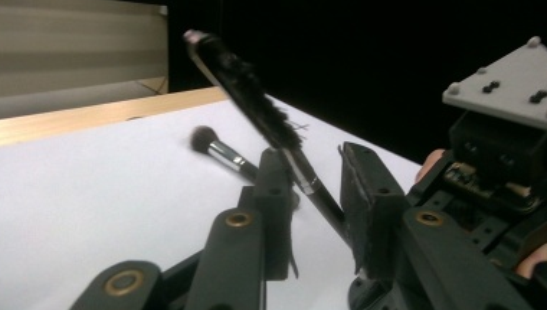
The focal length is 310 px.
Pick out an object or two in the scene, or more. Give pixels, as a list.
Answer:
- thin brush (259, 107)

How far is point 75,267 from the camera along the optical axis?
22.5 cm

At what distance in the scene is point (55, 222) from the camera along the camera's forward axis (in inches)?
10.03

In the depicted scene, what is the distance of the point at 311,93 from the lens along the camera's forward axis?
1136 millimetres

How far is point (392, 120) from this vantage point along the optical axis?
0.97 m

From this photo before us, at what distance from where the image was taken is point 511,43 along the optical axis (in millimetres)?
744

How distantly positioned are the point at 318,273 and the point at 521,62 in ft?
0.69

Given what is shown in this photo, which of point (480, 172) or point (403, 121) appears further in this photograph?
point (403, 121)

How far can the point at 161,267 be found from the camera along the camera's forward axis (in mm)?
239

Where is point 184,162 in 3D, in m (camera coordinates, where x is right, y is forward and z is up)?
(-0.102, 0.366, -0.008)

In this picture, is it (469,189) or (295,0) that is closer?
(469,189)

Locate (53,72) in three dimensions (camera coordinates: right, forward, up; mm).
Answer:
(-927, 1348, 347)

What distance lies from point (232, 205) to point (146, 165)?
0.356 feet

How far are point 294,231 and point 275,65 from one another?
3.316ft

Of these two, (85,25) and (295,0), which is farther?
(85,25)

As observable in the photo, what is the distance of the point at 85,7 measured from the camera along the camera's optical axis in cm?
132.8

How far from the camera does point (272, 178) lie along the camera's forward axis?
0.283ft

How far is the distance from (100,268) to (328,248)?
187 millimetres
